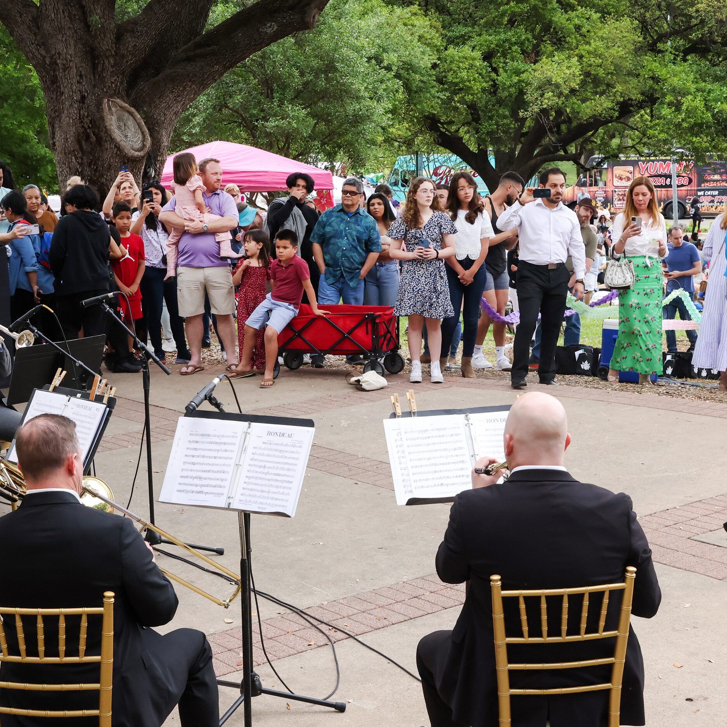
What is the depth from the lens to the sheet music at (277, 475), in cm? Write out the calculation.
Opposite edges: (282, 424), (262, 512)
Physical span parallel to the image plane ≈ 31.4 cm
Span in the image = √((282 − 262)² + (512 − 424)²) = 90 px
Focal length ≈ 1080 px
Depth = focal length × physical span ÷ span in the image = 1080 × 31.4 ÷ 90 = 376.8 cm
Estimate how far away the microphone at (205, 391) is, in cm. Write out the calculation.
Opposite edges: (185, 410), (225, 410)
Physical span parallel to the image plane ≈ 15.4 cm
Span in the image = 225 − 185 = 40 px
Depth = focal length × physical span ÷ span in the image = 1080 × 15.4 ÷ 40 = 415.8 cm
